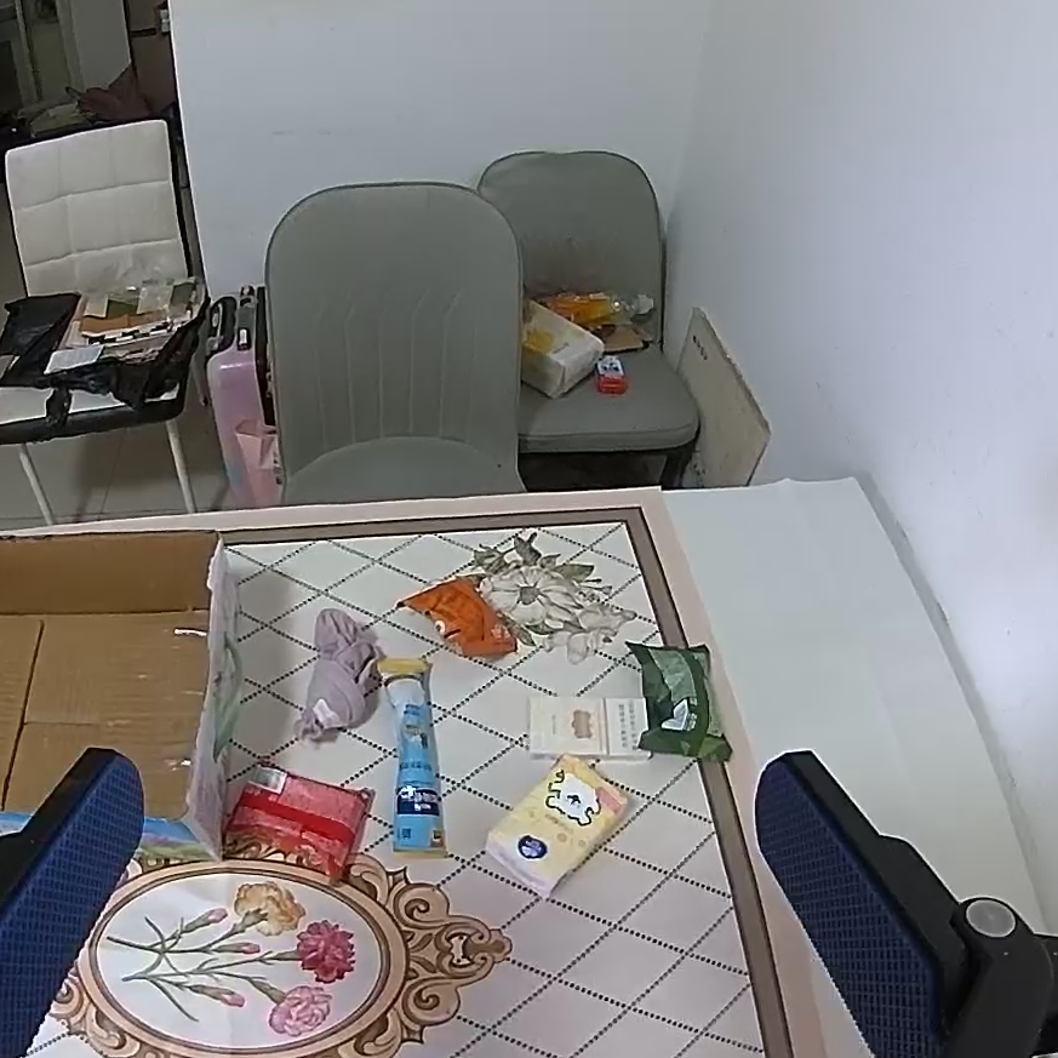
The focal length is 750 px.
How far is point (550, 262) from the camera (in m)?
1.394
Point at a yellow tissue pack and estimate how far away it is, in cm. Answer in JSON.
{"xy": [559, 821], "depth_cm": 51.5}
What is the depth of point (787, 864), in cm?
10.1
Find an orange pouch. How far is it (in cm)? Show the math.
Pixel: (465, 615)
Edge pixels: (430, 587), (506, 654)
Size in the image = √((506 - 430)² + (654 - 587)²) = 101 px
True size ≈ 8.8 cm
Distance = focal length · true size / size in the image = 750 · 8.8 / 101 = 65.3 cm
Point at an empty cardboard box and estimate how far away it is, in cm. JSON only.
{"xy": [29, 679], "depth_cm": 60.7}
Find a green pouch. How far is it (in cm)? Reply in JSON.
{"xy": [678, 703], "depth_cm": 58.8}
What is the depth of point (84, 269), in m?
1.450
